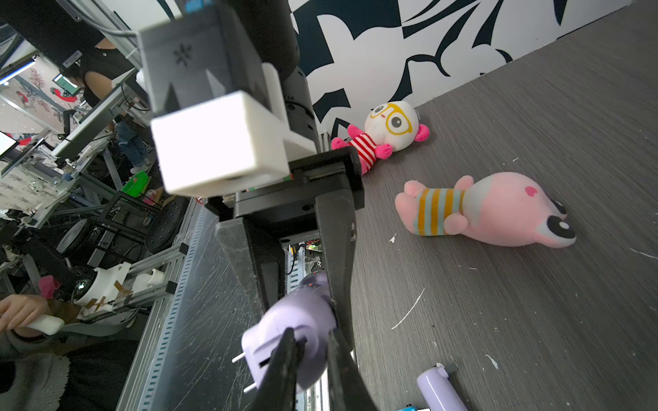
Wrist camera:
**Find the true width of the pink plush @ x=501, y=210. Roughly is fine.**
I'd put it at 8 cm.

